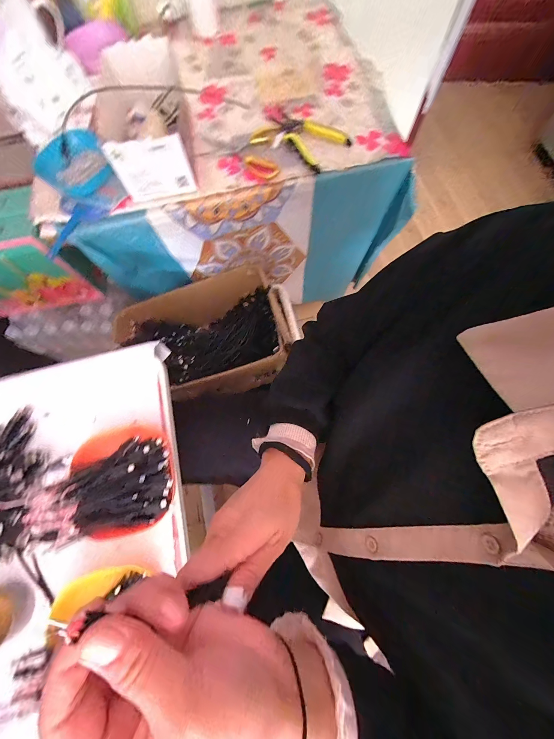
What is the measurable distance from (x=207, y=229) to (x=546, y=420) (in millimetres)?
583

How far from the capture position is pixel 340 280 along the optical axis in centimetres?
85.7

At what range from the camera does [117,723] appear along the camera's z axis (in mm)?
117

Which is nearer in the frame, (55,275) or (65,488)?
(65,488)

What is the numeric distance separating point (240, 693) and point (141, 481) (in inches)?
10.34

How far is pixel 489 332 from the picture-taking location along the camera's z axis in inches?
6.46

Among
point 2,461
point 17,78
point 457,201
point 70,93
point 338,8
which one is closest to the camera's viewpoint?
point 2,461

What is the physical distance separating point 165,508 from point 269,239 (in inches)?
22.62

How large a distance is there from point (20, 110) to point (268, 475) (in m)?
0.769

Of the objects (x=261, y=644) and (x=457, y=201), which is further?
(x=457, y=201)

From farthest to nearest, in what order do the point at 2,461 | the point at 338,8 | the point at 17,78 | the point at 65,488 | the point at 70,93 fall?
the point at 338,8 → the point at 70,93 → the point at 17,78 → the point at 2,461 → the point at 65,488

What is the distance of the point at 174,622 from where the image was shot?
0.446ft

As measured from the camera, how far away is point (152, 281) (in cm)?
67.1

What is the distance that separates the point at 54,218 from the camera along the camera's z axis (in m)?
0.472

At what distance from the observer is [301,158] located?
0.481 m

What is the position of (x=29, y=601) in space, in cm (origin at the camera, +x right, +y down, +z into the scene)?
(-32.0, 29.9, 33.3)

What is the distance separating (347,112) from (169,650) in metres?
0.807

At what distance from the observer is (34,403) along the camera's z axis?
0.406m

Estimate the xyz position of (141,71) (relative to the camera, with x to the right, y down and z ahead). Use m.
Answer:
(-0.252, -0.554, 0.478)

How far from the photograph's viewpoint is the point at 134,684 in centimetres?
11.5

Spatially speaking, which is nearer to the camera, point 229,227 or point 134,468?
point 134,468

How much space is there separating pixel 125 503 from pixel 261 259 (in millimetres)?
586

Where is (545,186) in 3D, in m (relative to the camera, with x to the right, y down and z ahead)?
(1.091, -0.742, 1.045)
